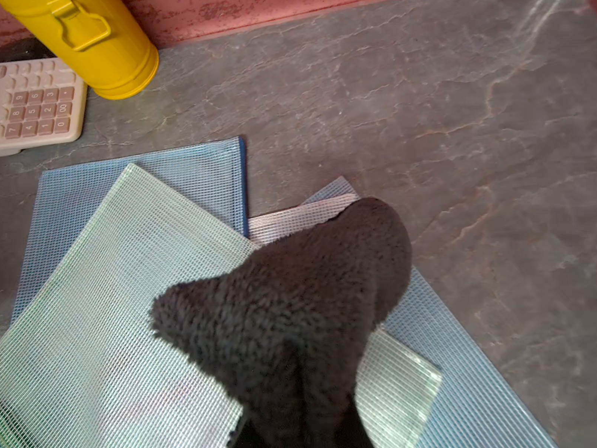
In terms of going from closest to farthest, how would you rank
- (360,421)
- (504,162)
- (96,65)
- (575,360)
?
(360,421), (575,360), (504,162), (96,65)

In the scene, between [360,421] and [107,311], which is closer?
[360,421]

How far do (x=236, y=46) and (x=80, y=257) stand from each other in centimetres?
28.9

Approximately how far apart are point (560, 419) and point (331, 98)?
12.61 inches

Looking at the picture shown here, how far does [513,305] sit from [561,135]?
0.540ft

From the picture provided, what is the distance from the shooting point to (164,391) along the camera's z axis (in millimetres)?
216

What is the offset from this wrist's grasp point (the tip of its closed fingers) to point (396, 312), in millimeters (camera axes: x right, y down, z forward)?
(80, 20, 115)

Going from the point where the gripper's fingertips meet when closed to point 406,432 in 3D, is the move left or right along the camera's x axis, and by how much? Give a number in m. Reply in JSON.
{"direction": "right", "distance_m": 0.077}

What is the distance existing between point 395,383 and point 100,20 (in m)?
0.413

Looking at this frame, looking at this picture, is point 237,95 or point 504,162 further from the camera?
point 237,95

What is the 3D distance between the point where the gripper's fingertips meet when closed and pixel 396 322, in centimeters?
14.1

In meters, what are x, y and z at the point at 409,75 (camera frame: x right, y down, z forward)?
(0.124, -0.155, 0.275)

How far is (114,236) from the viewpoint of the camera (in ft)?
0.874

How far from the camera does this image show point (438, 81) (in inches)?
10.53

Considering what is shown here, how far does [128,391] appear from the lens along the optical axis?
0.221 metres

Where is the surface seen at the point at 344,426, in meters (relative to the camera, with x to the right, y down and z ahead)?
(0.011, 0.045, 0.060)

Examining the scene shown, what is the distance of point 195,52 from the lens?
0.326 metres

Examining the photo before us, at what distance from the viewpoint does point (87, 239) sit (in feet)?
0.883

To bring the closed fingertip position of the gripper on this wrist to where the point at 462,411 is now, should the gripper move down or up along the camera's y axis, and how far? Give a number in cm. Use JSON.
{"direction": "down", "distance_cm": 8.1}

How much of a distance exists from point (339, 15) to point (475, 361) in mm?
376

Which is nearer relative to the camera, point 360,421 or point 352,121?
point 360,421

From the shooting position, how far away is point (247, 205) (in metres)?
0.257

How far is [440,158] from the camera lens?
243 mm

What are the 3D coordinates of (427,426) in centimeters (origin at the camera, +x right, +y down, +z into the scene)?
(9.7, 14.1, 18.6)

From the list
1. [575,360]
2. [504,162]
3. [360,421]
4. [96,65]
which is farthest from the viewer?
[96,65]

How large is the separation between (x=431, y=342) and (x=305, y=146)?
206 millimetres

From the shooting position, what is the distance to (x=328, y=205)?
242mm
